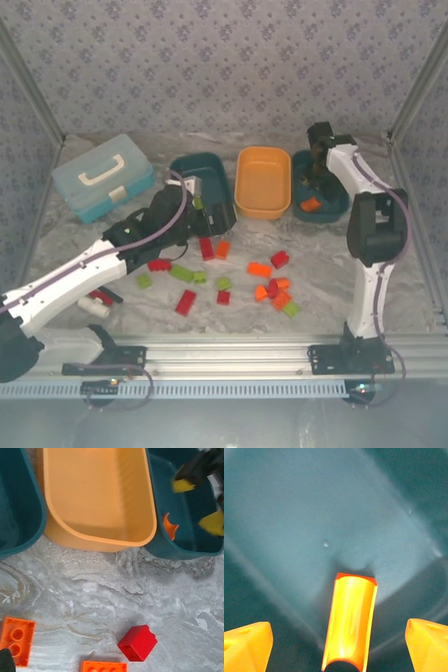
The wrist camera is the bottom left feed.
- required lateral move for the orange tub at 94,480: left
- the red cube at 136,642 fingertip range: 25 centimeters
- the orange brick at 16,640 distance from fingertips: 21 centimeters
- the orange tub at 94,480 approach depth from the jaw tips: 36 centimeters
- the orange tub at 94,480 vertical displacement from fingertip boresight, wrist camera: up by 3 centimeters
